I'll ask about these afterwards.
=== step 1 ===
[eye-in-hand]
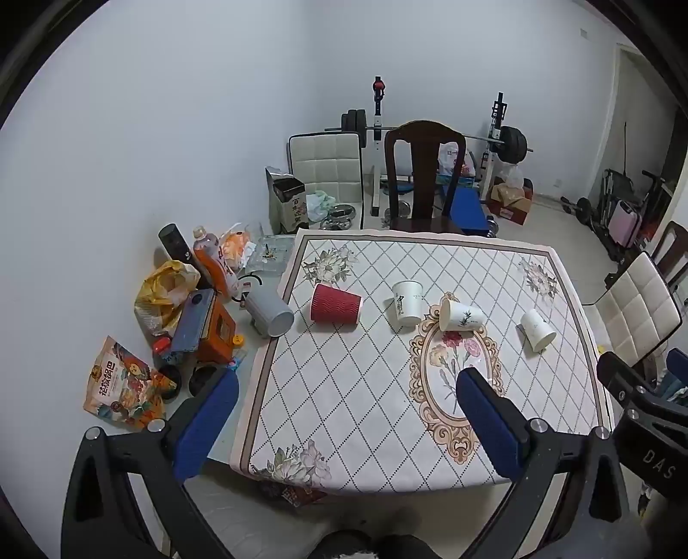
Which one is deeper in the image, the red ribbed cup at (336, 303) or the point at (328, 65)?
the point at (328, 65)
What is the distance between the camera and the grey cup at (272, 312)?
0.547 metres
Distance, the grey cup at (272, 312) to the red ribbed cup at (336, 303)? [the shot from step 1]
0.137 metres
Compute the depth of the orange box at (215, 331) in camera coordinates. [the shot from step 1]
0.508 metres
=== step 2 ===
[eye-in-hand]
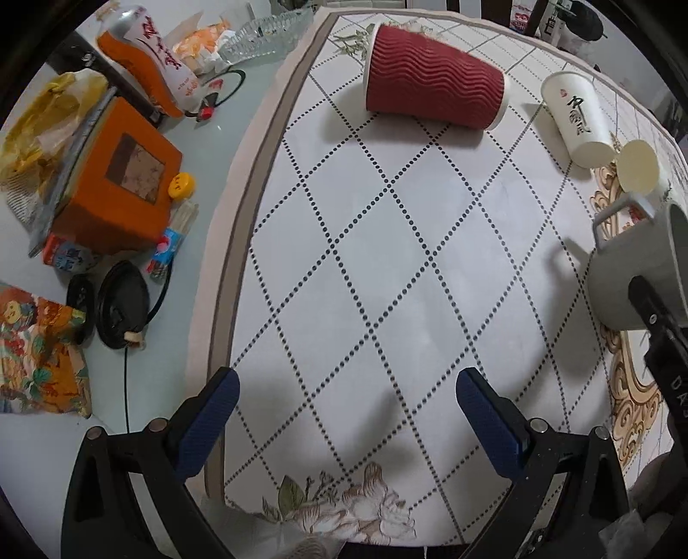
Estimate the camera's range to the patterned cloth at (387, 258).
0.173 metres
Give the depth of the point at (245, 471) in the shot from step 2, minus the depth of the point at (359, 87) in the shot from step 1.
-1.535 metres
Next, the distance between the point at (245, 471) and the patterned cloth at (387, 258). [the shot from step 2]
0.195 metres
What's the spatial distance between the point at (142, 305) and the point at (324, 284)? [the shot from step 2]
0.178 metres
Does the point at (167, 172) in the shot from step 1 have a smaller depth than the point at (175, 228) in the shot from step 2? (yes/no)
no
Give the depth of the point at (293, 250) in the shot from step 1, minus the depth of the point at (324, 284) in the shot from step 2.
0.594 metres
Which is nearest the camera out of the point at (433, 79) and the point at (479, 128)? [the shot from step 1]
the point at (433, 79)
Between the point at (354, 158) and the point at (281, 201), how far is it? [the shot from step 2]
0.067 metres
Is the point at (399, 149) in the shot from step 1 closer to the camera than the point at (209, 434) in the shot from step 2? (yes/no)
no
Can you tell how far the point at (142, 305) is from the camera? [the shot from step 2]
0.193 metres
